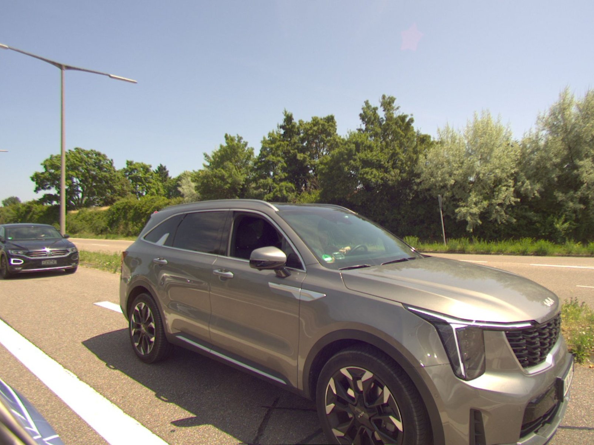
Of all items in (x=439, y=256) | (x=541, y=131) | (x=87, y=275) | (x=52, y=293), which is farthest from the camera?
(x=541, y=131)

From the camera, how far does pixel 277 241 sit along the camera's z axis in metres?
4.88

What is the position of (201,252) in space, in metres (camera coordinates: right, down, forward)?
(-0.87, 0.27, 3.47)

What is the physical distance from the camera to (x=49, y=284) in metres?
9.77

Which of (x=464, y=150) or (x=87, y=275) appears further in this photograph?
(x=464, y=150)

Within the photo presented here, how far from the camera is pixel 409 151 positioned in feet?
74.4

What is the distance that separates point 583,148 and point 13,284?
25.6m

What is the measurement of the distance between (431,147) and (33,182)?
59709 mm

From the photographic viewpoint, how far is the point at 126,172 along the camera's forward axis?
81306mm

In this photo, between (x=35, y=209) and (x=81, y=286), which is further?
(x=35, y=209)

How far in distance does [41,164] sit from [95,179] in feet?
23.9

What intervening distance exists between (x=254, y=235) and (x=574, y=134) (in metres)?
24.6

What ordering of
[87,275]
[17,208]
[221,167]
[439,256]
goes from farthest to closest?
[17,208], [221,167], [87,275], [439,256]

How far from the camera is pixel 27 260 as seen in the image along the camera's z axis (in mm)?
10787

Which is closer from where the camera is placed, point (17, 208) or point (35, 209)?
point (35, 209)

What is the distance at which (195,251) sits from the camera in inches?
139

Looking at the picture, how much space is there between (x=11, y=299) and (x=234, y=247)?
704 cm

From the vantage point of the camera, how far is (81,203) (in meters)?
61.6

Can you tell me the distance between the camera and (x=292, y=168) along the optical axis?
3068 centimetres

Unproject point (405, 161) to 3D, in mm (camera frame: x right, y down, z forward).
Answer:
(7133, -3858, 23883)

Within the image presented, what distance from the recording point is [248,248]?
3.72m

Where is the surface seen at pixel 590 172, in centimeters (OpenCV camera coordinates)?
(1562, -260, 1895)

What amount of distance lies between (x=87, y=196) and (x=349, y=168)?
5416 cm
